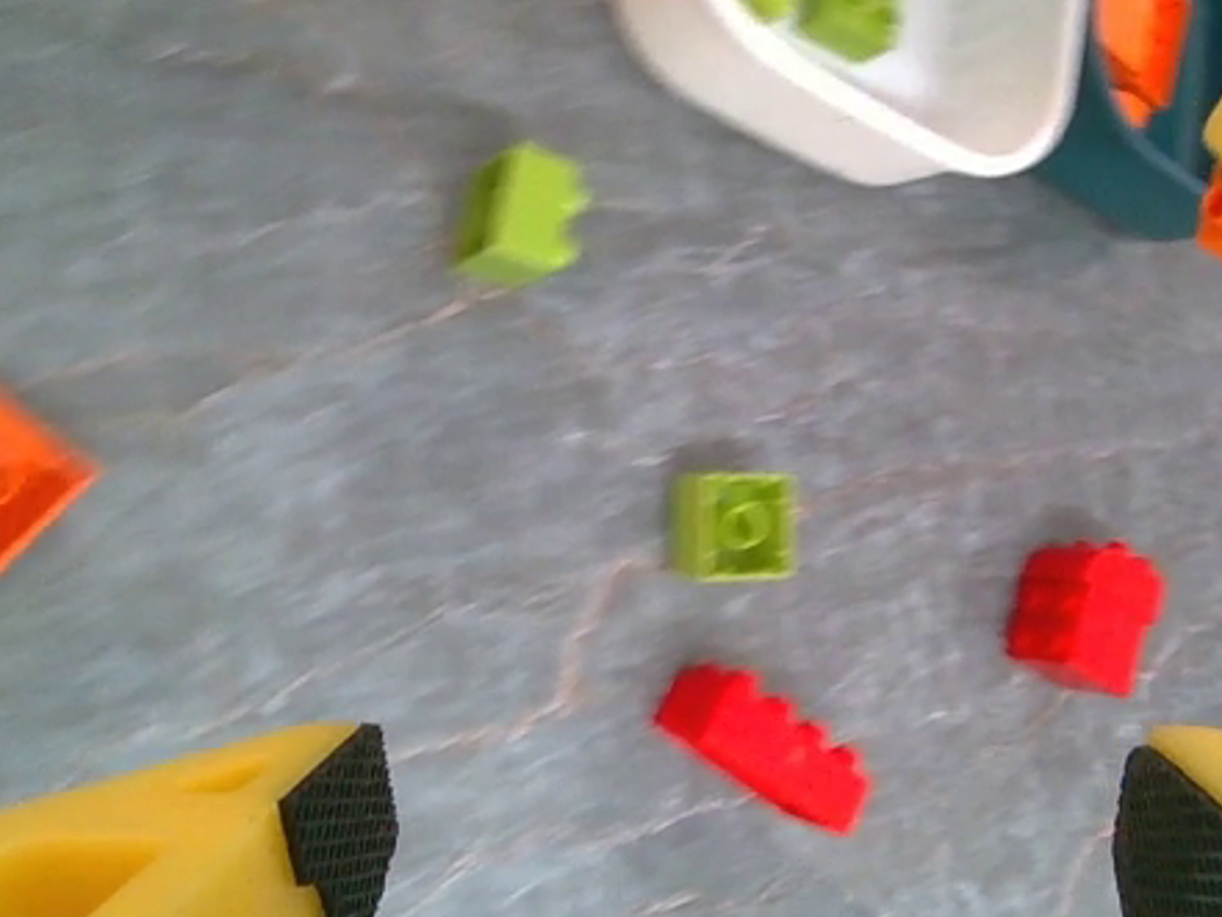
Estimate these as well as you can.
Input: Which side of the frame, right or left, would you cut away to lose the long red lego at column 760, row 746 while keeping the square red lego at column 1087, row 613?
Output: left
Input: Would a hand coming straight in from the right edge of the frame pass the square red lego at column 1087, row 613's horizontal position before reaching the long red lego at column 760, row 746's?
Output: yes
